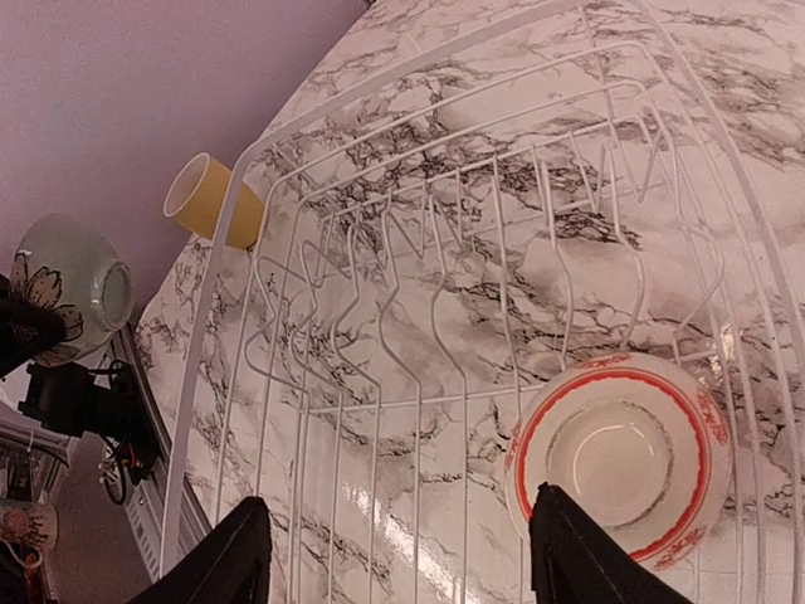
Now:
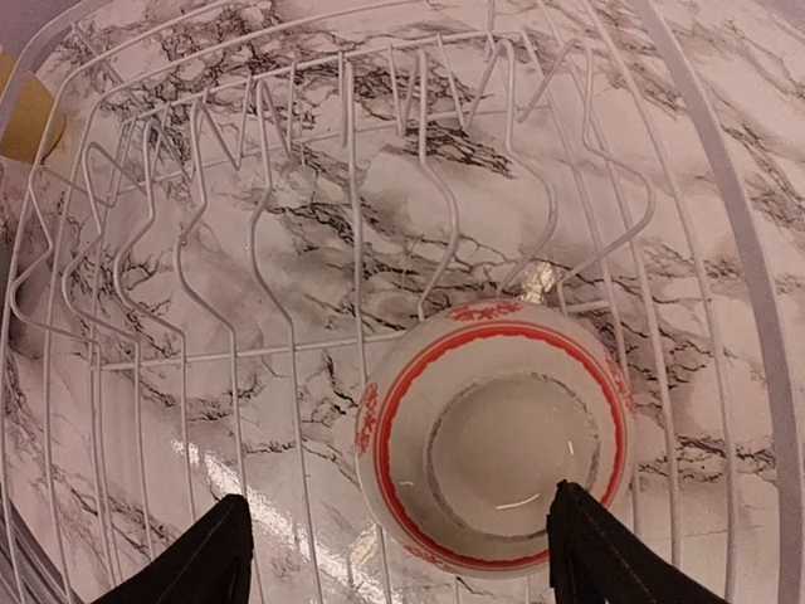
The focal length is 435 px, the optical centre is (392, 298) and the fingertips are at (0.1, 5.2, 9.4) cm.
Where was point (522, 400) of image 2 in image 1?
[616, 422]
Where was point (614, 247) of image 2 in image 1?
[721, 302]
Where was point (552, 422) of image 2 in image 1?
[638, 438]
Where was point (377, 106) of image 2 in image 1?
[530, 198]
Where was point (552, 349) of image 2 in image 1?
[648, 386]
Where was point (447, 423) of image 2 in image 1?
[561, 438]
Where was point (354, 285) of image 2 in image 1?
[515, 347]
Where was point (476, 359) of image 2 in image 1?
[587, 394]
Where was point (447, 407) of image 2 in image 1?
[561, 426]
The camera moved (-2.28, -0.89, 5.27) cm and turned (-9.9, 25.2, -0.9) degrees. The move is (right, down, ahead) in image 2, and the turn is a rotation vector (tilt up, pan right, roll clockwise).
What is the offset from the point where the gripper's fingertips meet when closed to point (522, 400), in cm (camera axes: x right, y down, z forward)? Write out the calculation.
In image 1: (616, 422)
Lens distortion: too large to triangulate
Estimated depth ~ 11.2 cm
Right of the camera ~ 3.5 cm
Down from the camera ~ 2.8 cm
From the fingertips = (right, down, depth) - fingertips = (3.5, 2.8, 11.2) - (0.1, 5.2, 9.4) = (3.4, -2.4, 1.8) cm
Would closing now pinch that exact spot? no
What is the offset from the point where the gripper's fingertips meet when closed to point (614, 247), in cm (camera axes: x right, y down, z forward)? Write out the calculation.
In image 1: (721, 302)
Lens distortion: too large to triangulate
Estimated depth ~ 18.8 cm
Right of the camera ~ 10.6 cm
Down from the camera ~ -2.5 cm
From the fingertips = (right, down, depth) - fingertips = (10.6, -2.5, 18.8) - (0.1, 5.2, 9.4) = (10.5, -7.7, 9.4) cm
Would closing now pinch that exact spot? no
